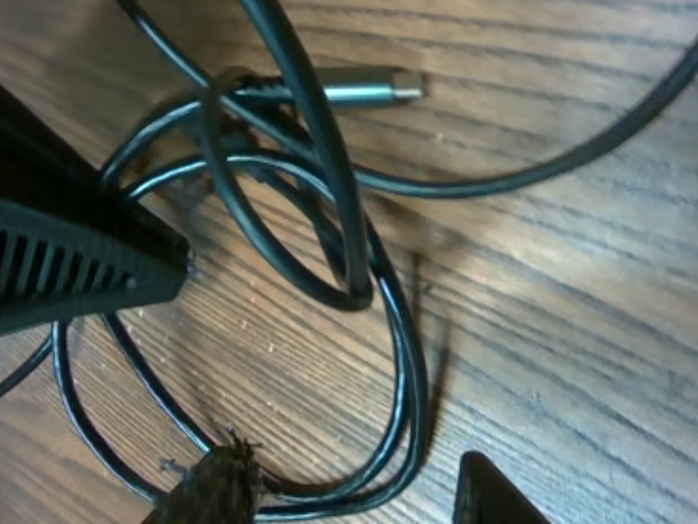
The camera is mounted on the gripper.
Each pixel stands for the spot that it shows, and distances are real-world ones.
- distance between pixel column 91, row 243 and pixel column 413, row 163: 8.8cm
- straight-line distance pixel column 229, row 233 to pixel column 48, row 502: 19.4cm
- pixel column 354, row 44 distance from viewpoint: 16.4cm
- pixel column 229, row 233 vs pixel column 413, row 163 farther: Pixel column 229, row 233
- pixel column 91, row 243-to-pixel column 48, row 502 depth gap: 13.6cm
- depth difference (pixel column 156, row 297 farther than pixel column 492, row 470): 10.4cm
